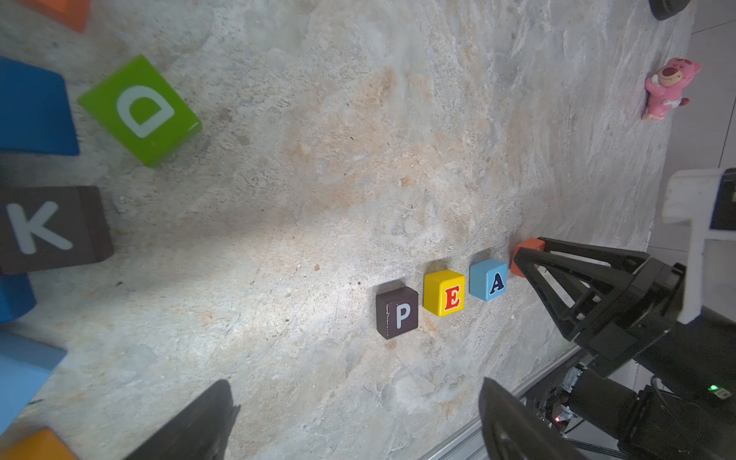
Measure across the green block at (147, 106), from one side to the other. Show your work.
Physical size ≈ 2.8 cm
Opposite edges: (115, 135), (170, 86)
Apparent size = √((170 − 115)² + (135 − 86)²) = 74 px
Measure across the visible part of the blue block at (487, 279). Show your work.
Physical size ≈ 3.7 cm
Opposite edges: (486, 300), (489, 258)
Apparent size = √((489 − 486)² + (300 − 258)²) = 42 px
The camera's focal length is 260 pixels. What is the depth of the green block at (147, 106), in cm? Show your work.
Depth = focal length × physical size ÷ apparent size = 260 × 2.8 ÷ 74 = 9.8 cm
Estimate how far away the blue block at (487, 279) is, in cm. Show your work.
Depth = focal length × physical size ÷ apparent size = 260 × 3.7 ÷ 42 = 22.9 cm
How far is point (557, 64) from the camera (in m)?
0.247
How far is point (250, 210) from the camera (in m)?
0.143
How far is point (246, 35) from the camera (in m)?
0.127
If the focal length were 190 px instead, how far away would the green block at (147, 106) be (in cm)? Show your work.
Depth = focal length × physical size ÷ apparent size = 190 × 2.8 ÷ 74 = 7.2 cm
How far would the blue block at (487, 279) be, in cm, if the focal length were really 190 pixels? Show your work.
Depth = focal length × physical size ÷ apparent size = 190 × 3.7 ÷ 42 = 16.7 cm
